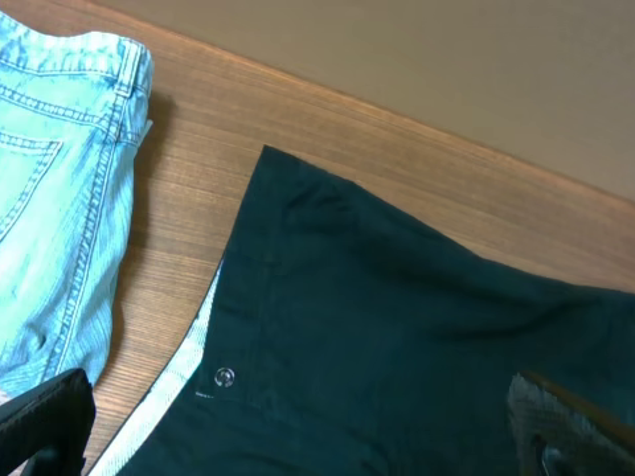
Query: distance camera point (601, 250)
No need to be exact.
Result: 21in
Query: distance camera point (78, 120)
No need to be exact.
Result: 13in
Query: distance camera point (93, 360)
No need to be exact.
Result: 12in
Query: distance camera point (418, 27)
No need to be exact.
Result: 16in
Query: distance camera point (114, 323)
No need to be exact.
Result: 13in
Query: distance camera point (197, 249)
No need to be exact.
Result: 15in
